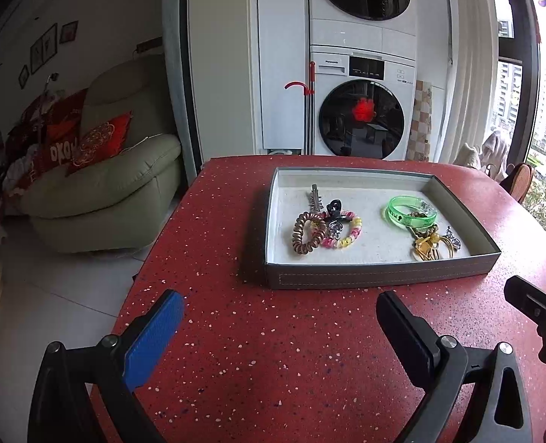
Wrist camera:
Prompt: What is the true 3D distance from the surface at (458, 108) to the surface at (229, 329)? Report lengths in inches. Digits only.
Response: 56.4

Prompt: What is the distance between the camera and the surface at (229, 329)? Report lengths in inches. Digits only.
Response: 7.5

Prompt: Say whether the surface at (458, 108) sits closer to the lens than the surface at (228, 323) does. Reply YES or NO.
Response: NO.

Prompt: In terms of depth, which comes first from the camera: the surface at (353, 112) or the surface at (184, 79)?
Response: surface at (184, 79)

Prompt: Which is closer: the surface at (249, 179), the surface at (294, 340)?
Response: surface at (294, 340)

